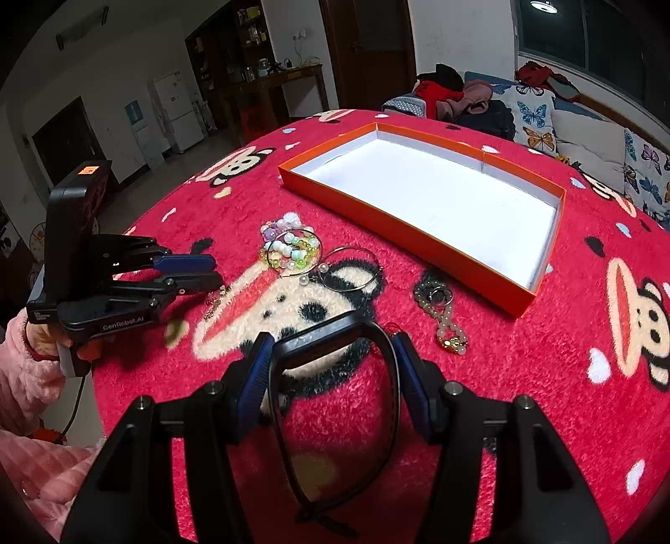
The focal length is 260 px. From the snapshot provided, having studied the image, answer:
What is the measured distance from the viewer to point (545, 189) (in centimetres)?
21.4

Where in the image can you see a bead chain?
[443, 317]

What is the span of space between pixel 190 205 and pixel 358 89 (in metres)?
2.52

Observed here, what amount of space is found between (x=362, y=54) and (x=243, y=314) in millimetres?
2616

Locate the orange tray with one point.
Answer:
(401, 234)

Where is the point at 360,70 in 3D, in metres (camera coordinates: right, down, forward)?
(0.241, -1.954, 1.903)

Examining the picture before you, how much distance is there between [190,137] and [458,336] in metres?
4.71

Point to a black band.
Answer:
(335, 334)

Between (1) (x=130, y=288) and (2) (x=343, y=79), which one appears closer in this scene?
(1) (x=130, y=288)

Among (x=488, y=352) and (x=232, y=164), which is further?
(x=232, y=164)

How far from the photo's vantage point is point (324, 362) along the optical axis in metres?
0.16

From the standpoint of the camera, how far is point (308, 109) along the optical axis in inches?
97.09

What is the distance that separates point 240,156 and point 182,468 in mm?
500

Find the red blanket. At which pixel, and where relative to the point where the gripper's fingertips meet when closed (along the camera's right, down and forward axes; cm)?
(544, 376), offset (14.0, 3.4, -1.0)

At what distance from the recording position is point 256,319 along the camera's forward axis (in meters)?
0.19

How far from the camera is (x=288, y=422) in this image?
13.2 cm

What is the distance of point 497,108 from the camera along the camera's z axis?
1015 mm

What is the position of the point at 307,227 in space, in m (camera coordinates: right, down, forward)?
(-0.027, -0.044, 0.243)

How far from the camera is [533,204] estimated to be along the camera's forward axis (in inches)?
8.77

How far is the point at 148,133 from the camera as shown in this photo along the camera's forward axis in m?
2.97

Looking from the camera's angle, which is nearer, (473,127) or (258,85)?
(473,127)
